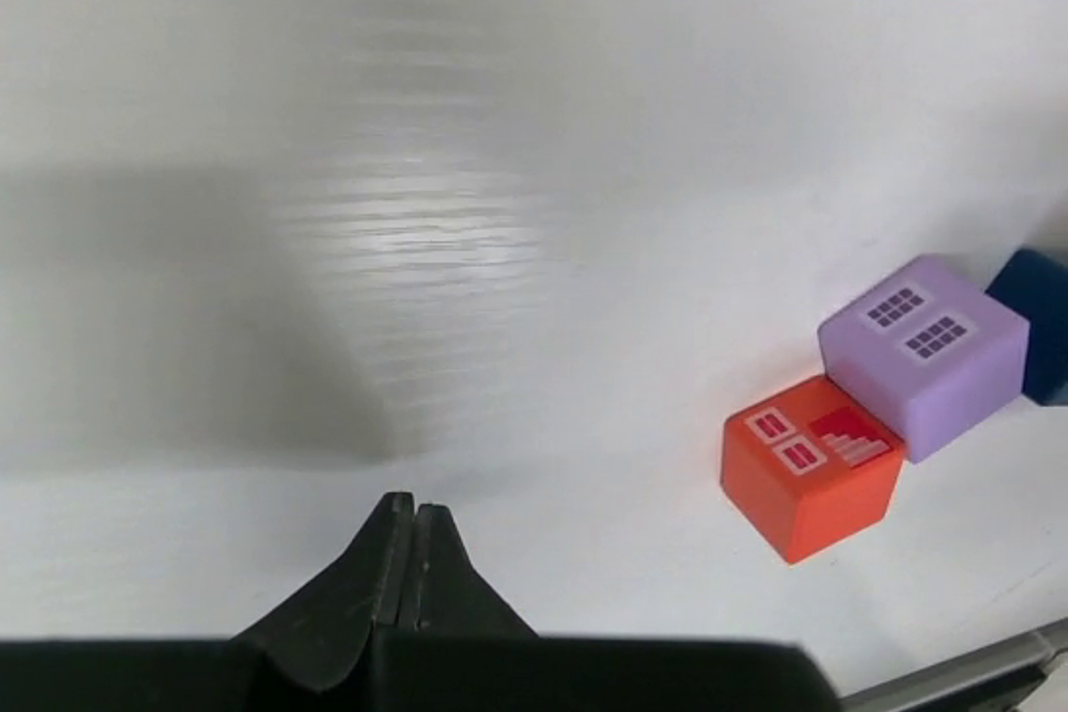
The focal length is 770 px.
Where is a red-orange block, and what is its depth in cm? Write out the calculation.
Location: (810, 462)
Endpoints: (736, 503), (885, 428)
Apparent size = sqrt((885 - 736)^2 + (503 - 428)^2) = 167 px
Physical size: about 4.0 cm
Distance = focal length * physical size / apparent size = 770 * 4.0 / 167 = 18.4 cm
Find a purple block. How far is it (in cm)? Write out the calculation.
Location: (926, 353)
Endpoints: (881, 282), (978, 420)
Apparent size = sqrt((978 - 881)^2 + (420 - 282)^2) = 169 px
Physical size: about 4.0 cm
Distance = focal length * physical size / apparent size = 770 * 4.0 / 169 = 18.2 cm
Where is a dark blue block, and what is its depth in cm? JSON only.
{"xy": [1032, 284], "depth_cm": 18.9}
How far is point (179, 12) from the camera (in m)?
0.092
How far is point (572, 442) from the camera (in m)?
0.175
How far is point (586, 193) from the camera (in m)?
0.132
